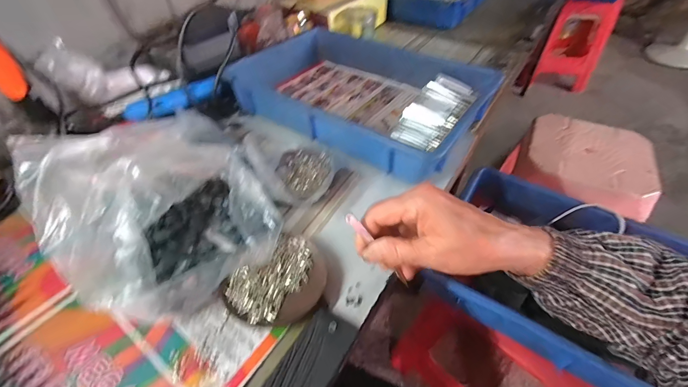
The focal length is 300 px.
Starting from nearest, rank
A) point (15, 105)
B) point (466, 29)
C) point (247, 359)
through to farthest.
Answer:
point (247, 359) < point (15, 105) < point (466, 29)

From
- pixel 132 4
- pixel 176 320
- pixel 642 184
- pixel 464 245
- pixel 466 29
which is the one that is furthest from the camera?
pixel 466 29

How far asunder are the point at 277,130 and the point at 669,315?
1.776 ft

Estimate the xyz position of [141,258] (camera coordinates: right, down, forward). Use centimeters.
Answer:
(-22.0, 7.1, 32.9)

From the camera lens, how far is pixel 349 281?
349 mm

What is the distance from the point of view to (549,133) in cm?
83.5

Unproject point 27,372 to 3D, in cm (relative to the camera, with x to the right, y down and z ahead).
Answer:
(-29.9, 17.0, 28.7)

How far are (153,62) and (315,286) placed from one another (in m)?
0.575

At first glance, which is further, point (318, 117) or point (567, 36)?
point (567, 36)

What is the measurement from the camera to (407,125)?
0.516 m

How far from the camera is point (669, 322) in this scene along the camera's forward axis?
0.736ft

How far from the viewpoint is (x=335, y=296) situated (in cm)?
33.9

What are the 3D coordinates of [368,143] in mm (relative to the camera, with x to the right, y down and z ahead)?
(36, -73, 440)

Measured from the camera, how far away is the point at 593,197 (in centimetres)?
71.3

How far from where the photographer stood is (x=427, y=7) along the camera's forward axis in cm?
86.1

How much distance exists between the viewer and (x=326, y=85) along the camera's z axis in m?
0.666

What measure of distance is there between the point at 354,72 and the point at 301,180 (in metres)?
0.377

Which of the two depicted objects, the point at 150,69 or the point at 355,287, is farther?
the point at 150,69

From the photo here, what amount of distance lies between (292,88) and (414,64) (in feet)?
0.855

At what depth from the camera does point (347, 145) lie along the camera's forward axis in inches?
18.71

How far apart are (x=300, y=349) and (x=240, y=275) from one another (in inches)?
4.13

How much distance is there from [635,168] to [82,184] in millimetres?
1081

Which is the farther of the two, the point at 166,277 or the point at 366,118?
the point at 366,118
